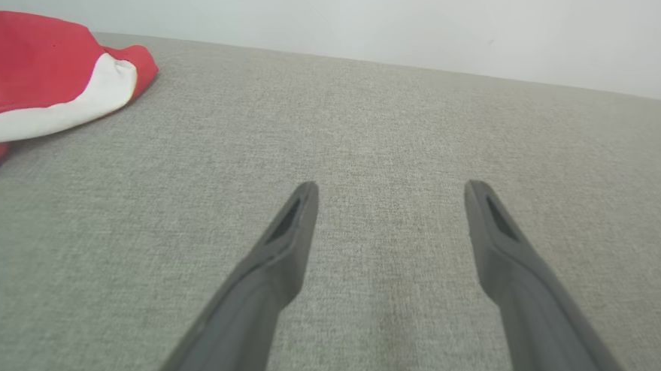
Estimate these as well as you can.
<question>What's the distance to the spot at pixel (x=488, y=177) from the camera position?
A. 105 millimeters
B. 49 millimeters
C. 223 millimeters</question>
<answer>C</answer>
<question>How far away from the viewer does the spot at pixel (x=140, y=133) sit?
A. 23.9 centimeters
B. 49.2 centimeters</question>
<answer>A</answer>
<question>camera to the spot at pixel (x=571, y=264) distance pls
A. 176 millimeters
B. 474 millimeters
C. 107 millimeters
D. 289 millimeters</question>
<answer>A</answer>
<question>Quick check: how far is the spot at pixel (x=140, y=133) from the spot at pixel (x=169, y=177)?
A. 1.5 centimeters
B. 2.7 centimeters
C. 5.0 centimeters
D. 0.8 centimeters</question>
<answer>C</answer>
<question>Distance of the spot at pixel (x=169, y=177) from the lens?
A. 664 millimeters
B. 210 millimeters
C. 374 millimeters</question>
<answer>B</answer>
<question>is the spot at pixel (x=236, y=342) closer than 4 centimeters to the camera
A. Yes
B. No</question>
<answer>B</answer>
